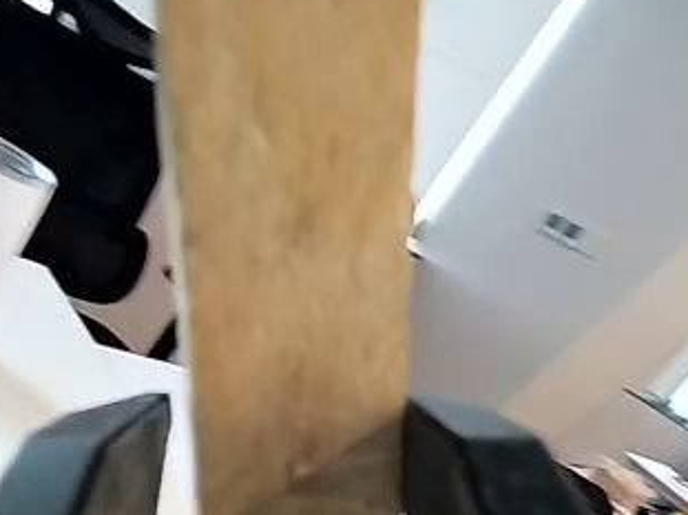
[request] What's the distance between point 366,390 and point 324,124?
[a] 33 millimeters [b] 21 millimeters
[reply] a
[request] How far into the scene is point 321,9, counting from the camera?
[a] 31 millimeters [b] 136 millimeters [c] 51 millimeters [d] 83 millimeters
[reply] d
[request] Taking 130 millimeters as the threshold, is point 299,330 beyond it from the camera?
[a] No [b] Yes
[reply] a
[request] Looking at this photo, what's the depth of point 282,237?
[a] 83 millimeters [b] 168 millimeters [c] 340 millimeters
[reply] a
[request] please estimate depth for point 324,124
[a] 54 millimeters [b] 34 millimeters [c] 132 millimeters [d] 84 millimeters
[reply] d
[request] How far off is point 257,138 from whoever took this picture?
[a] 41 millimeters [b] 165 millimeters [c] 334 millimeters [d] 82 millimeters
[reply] d
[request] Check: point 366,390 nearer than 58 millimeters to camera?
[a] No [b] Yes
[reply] a
